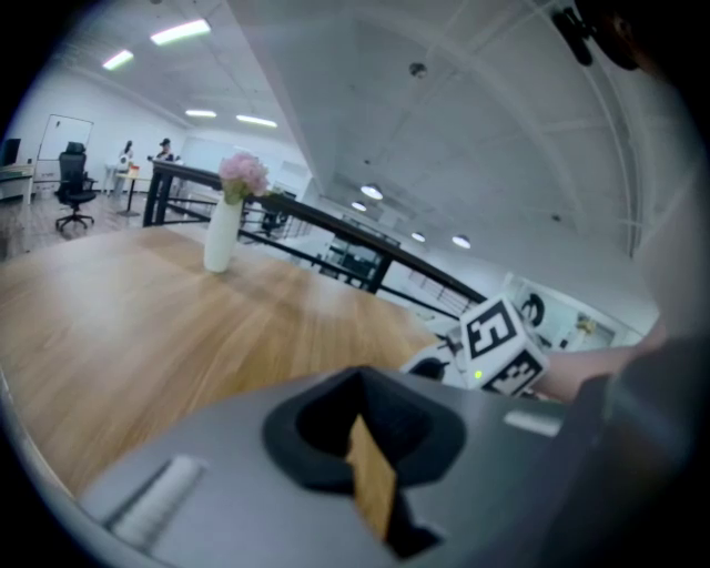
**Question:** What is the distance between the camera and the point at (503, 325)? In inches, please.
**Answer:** Maybe 5.1 inches.

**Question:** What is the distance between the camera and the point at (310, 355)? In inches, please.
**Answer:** Maybe 10.8 inches.

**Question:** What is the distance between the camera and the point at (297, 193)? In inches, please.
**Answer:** Maybe 176.7 inches.

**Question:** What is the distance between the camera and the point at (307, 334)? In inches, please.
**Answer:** Maybe 12.7 inches.

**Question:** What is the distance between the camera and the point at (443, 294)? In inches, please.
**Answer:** Maybe 232.2 inches.

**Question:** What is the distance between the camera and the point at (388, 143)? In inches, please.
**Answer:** Maybe 119.1 inches.

